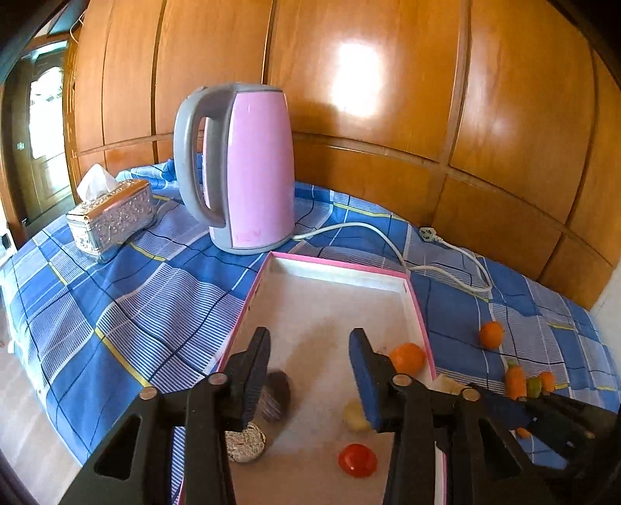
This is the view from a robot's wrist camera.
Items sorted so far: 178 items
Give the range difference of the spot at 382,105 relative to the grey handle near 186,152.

About 14.6 cm

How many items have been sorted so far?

178 items

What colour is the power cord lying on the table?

White

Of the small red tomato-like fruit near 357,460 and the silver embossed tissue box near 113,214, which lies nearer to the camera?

The small red tomato-like fruit

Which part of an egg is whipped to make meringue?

The egg white

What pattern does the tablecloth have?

Checks and stripes

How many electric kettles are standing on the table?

There is one electric kettle.

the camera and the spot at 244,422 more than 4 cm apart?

Yes

